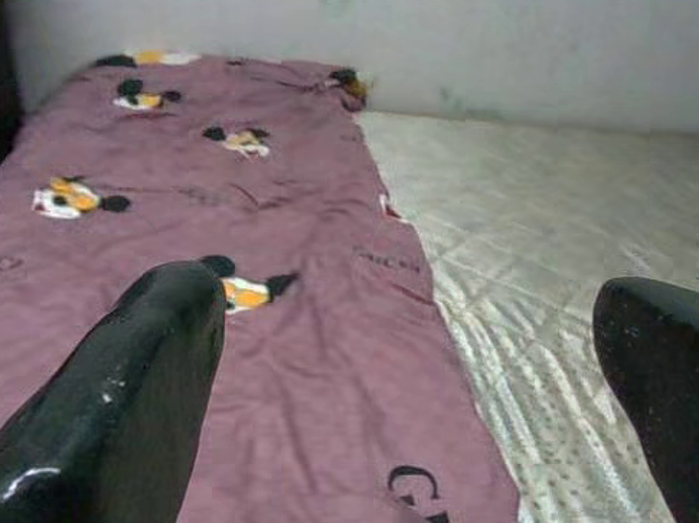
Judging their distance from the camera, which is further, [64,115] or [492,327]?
[64,115]

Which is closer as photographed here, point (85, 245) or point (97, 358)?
point (97, 358)

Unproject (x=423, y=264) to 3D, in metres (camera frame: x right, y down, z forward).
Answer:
(0.103, 0.004, 0.817)

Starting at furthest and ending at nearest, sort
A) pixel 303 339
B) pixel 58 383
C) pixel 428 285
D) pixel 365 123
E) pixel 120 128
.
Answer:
pixel 365 123
pixel 120 128
pixel 428 285
pixel 303 339
pixel 58 383

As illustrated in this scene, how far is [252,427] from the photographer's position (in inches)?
20.77

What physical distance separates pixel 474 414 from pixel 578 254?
46.0 cm

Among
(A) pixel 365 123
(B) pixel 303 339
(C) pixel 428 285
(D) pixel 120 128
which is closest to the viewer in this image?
(B) pixel 303 339

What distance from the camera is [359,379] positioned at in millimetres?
588

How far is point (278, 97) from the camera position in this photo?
1222mm

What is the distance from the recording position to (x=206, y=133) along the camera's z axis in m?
1.06

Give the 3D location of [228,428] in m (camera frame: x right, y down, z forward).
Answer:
(-0.107, 0.148, 0.525)

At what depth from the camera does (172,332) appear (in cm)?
7.8

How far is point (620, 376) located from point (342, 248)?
712 millimetres

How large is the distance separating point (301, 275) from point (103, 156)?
1.408 ft

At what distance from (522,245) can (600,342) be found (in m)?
0.84

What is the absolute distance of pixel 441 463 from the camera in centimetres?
51.1

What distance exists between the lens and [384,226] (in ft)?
2.86

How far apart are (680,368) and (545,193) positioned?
1080 millimetres

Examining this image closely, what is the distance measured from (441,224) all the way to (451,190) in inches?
5.43

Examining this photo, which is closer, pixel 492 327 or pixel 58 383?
pixel 58 383

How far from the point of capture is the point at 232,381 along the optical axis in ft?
1.90

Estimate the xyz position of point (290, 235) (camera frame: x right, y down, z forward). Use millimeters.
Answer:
(-82, -36, 817)

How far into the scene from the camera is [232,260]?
0.76m
